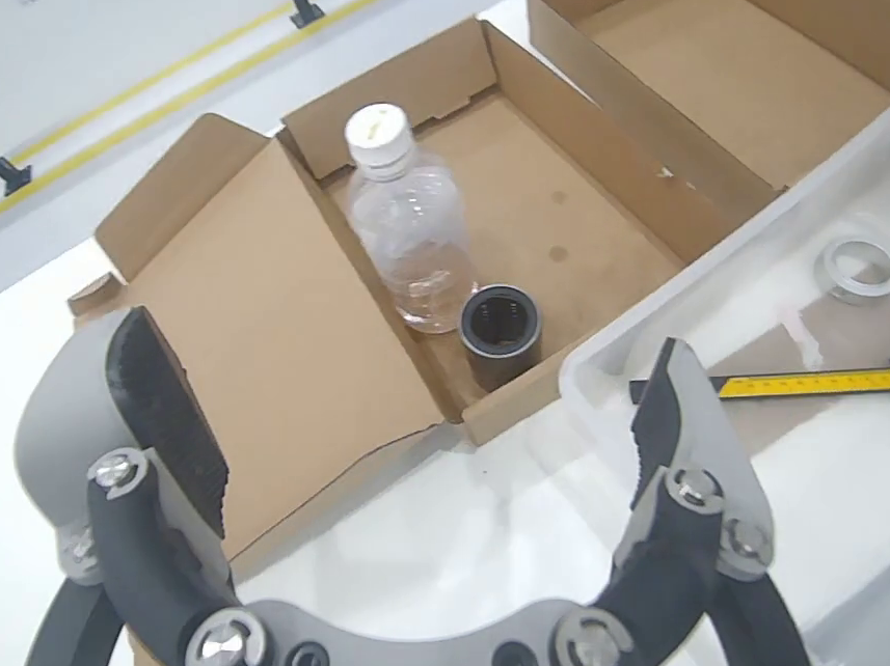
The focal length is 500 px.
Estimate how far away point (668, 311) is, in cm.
28.1
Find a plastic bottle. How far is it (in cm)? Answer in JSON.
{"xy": [404, 200], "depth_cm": 26.9}
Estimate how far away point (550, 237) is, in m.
0.400
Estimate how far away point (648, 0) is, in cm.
50.4
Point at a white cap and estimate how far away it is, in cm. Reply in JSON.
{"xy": [376, 132], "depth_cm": 23.7}
